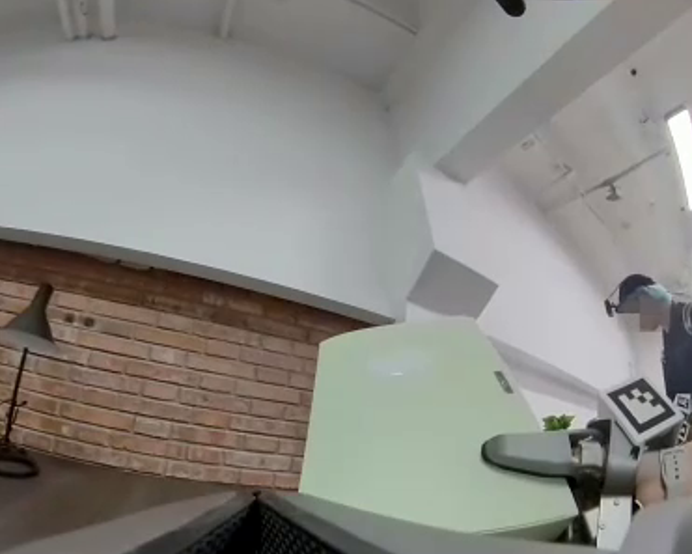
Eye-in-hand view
- Estimate depth: the surface at (290, 329).
- 40.0 inches
- How much distance separates the camera from the surface at (120, 489)?
- 15.0 inches
- Which of the surface at (357, 443) and the surface at (381, 482) is at the greater distance from the camera?
- the surface at (357, 443)
- Depth of the surface at (401, 301) from the viewer?
- 44.6 inches
